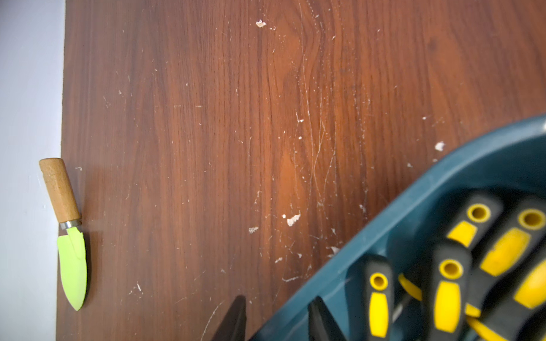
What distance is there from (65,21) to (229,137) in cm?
41.4

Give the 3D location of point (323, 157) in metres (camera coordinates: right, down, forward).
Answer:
(0.037, -0.008, 0.145)

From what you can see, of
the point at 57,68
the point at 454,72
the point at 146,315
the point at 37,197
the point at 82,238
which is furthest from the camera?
the point at 57,68

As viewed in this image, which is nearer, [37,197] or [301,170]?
[301,170]

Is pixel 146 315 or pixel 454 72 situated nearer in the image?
pixel 454 72

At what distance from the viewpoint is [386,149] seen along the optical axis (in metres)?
0.129

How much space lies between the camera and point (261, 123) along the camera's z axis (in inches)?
6.73

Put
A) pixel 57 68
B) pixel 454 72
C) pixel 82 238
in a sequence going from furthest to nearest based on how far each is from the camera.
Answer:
pixel 57 68, pixel 82 238, pixel 454 72

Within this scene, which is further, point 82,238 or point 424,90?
point 82,238

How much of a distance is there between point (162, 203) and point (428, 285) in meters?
0.224

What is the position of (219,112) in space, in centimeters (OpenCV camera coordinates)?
(-5.0, -4.9, 19.1)

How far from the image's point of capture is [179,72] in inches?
8.75

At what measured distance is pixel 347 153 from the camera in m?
0.139

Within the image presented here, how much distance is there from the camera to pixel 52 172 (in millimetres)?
257

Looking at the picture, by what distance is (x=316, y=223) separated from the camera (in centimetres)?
14.0

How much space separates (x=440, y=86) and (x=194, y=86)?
0.202 m

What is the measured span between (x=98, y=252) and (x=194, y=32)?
0.274m

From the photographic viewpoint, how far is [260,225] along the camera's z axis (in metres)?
0.158

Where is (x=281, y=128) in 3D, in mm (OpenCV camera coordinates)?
(7, -30, 162)

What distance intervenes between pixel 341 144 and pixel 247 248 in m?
0.105

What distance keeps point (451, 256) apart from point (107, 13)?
44.9 centimetres

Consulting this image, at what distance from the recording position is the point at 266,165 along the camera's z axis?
0.163 meters

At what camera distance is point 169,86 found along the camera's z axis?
22.6 centimetres
